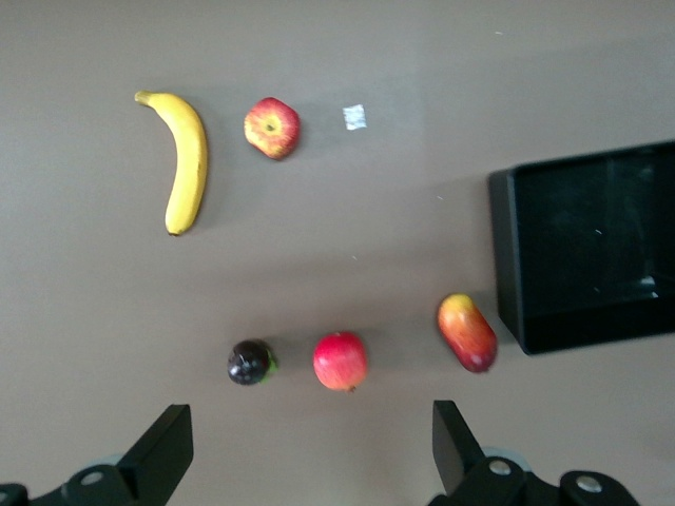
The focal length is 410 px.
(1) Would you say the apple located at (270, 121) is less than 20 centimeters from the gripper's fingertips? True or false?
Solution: False
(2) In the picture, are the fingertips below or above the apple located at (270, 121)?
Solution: Below
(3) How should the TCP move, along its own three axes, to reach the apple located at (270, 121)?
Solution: Left: 7.5 centimeters, up: 19.6 centimeters and forward: 34.5 centimeters
